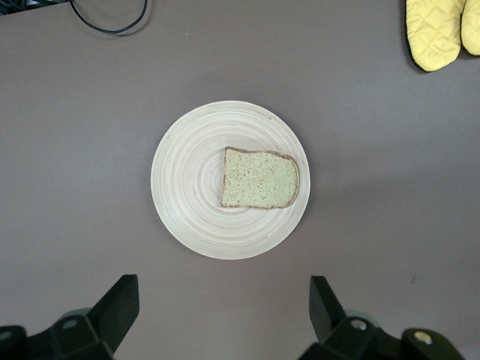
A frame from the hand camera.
If I'm looking through this camera, how far away is the toast? Roughly is fine.
Answer:
Somewhere near 0.55 metres.
Measured side to side, is the toast larger than 0.09 metres? Return a boolean.
Answer:
true
